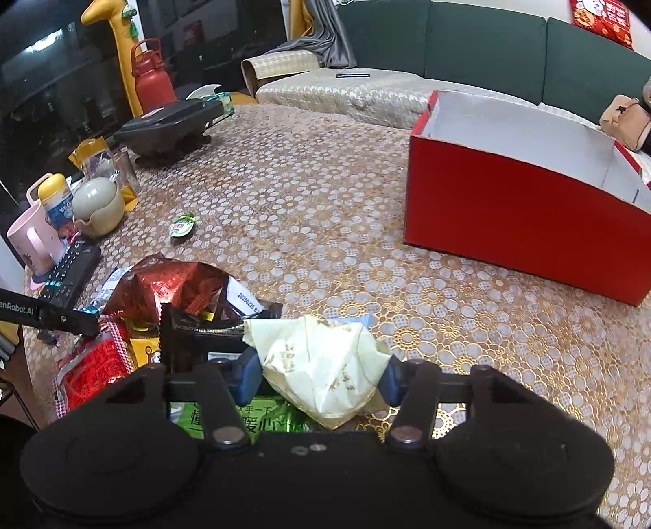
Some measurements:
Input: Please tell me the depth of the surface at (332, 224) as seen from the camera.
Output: approximately 315 mm
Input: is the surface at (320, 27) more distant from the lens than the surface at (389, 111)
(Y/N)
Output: Y
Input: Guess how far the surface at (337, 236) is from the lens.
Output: approximately 300 mm
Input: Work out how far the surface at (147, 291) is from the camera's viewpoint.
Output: approximately 198 mm
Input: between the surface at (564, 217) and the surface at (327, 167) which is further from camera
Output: the surface at (327, 167)
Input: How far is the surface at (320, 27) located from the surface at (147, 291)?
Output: approximately 1921 mm
